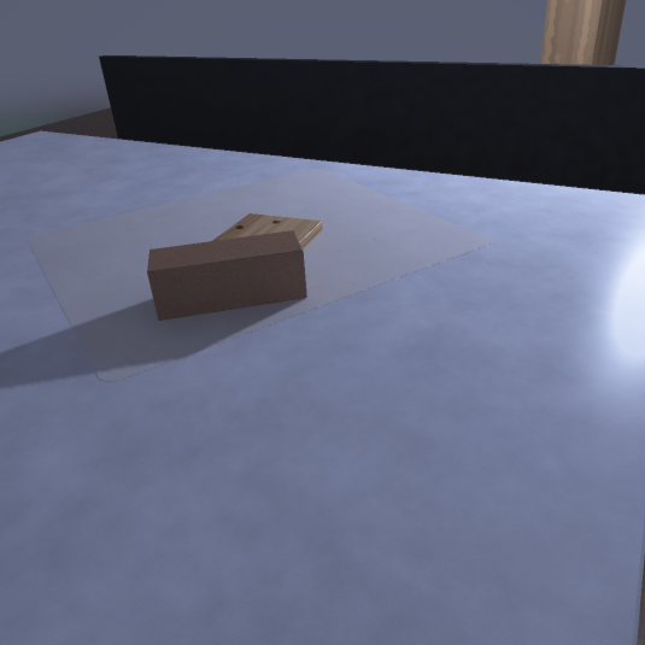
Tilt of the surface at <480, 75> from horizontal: 90 deg
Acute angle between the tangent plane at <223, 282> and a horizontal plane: 90 deg
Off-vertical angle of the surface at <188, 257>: 90 deg
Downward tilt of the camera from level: 32 deg
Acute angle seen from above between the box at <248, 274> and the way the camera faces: 80 deg
